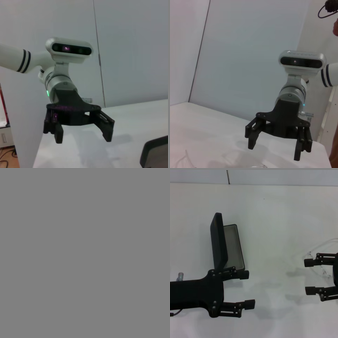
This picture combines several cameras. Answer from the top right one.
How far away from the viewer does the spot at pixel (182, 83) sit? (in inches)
In camera coordinates, the spot at pixel (182, 83) has a depth of 33 inches.
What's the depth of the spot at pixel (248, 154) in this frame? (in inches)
The spot at pixel (248, 154) is at a depth of 22 inches.
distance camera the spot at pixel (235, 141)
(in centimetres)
The estimated depth of the spot at pixel (235, 141) from the camera is 63 centimetres.
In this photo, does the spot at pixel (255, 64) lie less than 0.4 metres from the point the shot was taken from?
No
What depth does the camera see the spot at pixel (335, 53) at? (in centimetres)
The spot at pixel (335, 53) sits 180 centimetres from the camera.
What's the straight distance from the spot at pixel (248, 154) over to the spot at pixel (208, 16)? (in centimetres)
The real-world distance between the spot at pixel (248, 154) and the spot at pixel (208, 16) is approximately 61 centimetres.
